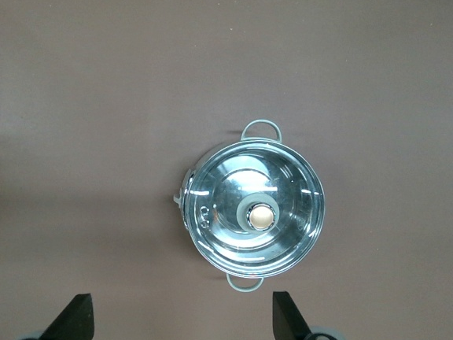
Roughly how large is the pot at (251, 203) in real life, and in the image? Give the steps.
Real size ≈ 25.6 cm
Edge pixels: (213, 149), (293, 265)
Apparent size = √((293 − 213)² + (265 − 149)²) = 141 px
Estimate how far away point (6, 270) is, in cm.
66.1
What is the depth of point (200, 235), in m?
0.536
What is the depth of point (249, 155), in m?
0.586
